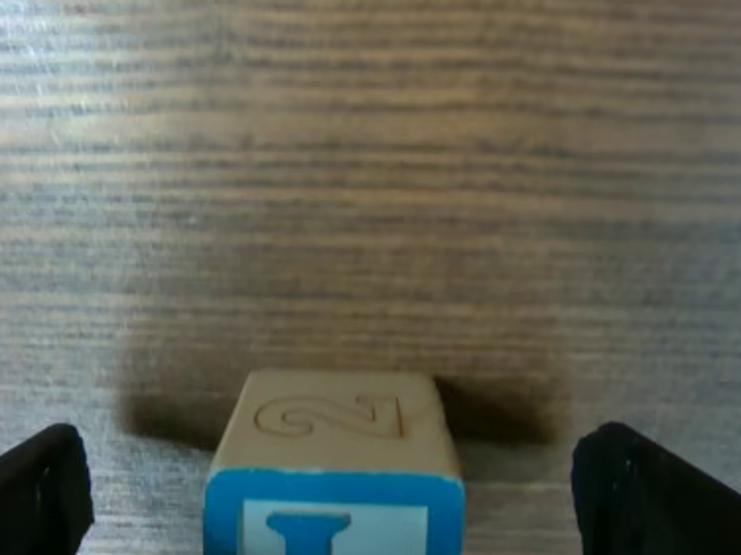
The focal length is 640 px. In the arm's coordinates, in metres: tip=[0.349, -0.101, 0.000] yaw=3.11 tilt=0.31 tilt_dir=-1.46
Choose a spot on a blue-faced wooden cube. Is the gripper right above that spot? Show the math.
Blue-faced wooden cube: pixel (334, 489)
Going straight down, the gripper lands at: (336, 460)
Offset right in the image ≈ 0.001 m
Offset up in the image ≈ 0.007 m (as if seen from straight overhead; perspective puts the point's pixel below the landing spot)
Image right, in the arm's axes = (cos(yaw), sin(yaw)) = (cos(3.11), sin(3.11)) = (-1.000, 0.032)
Image up, in the arm's axes = (-sin(yaw), cos(yaw)) = (-0.032, -1.000)
Move = offset right × image right + offset up × image up = 0.001 × (-1.000, 0.032) + 0.007 × (-0.032, -1.000) = (-0.001, -0.007) m
Target = tip + move = (0.349, -0.101) + (-0.001, -0.007) = (0.348, -0.108) m
Distance to move = √((-0.001)² + (-0.007)²) = 0.007 m
Lined up (within 0.02 m)? 0.007 < 0.02, so yes
